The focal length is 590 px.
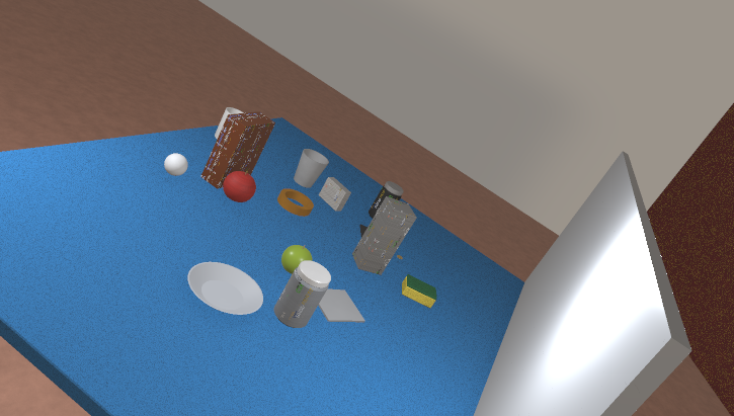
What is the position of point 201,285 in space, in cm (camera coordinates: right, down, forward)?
(-32.8, 15.5, 116.6)

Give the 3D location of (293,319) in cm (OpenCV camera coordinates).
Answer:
(-14.9, 22.5, 118.4)

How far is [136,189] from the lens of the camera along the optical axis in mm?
1352

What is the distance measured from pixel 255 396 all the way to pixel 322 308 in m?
0.34

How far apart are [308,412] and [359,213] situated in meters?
0.92

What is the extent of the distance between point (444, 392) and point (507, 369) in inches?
5.83

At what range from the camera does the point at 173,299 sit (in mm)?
1099

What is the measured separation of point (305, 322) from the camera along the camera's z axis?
1203mm

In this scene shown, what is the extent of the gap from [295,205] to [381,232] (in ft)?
0.90

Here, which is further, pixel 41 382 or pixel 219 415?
pixel 41 382

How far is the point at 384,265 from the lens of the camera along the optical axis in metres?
1.57

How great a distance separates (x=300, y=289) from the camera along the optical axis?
1.16 metres

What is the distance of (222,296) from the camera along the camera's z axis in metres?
1.17

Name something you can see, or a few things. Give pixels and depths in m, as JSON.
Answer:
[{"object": "tile", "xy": [339, 307], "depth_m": 1.344}, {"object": "cup", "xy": [310, 167], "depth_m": 1.792}, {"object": "box", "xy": [334, 193], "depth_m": 1.792}, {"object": "plate", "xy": [225, 287], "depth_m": 1.197}]

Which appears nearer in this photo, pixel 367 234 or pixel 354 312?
pixel 354 312

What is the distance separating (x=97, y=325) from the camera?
3.138 feet

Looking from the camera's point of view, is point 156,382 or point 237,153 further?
point 237,153

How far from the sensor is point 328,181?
1.80 m
